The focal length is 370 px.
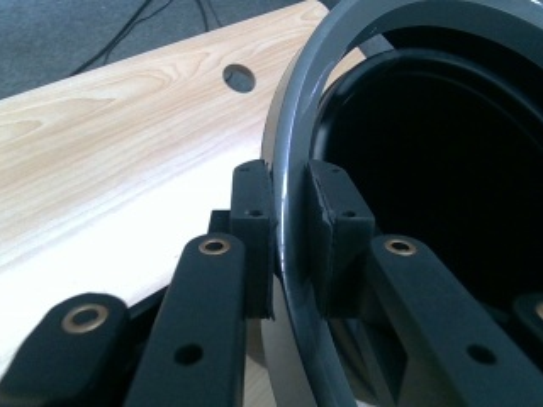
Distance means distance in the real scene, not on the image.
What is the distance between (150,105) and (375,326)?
440 millimetres

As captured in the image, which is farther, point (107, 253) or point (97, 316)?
point (107, 253)

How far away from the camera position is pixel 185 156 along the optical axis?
450 mm

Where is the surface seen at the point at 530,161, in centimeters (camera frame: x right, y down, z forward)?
(14.5, -2.3, 20.8)

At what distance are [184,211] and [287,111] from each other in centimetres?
33.6

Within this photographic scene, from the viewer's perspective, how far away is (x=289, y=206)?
0.326 ft

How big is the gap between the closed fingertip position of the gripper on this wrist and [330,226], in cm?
3.2

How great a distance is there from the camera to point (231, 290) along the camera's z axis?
0.207 feet

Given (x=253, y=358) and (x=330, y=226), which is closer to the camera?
(x=330, y=226)

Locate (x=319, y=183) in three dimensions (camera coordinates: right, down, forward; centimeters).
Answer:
(1.2, -0.5, 9.5)

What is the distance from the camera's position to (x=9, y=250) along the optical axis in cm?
34.6

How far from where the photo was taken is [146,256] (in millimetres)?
393

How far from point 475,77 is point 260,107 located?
1.156ft

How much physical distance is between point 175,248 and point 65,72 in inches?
37.67

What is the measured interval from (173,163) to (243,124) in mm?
115

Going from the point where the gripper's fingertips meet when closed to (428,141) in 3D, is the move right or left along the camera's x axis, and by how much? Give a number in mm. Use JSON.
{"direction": "right", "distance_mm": 82}

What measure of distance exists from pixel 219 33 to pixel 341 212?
53.2 centimetres

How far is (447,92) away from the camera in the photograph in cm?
20.3

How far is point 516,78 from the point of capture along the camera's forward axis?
19.5 cm

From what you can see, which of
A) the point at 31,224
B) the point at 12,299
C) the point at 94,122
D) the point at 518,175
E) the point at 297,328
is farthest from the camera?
the point at 94,122

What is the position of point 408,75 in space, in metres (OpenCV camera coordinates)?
(0.073, -0.068, 0.197)

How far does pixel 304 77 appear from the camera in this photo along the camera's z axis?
4.58 inches

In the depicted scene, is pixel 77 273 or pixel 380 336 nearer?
pixel 380 336

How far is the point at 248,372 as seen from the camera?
1.283 feet

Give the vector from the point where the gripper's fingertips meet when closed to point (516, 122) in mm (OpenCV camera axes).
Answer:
(127, -51, 92)

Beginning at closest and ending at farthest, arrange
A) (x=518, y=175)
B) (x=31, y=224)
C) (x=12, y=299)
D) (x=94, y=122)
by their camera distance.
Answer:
(x=518, y=175), (x=12, y=299), (x=31, y=224), (x=94, y=122)

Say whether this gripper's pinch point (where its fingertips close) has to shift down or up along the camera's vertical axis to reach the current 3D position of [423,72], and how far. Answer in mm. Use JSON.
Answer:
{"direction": "up", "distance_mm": 77}
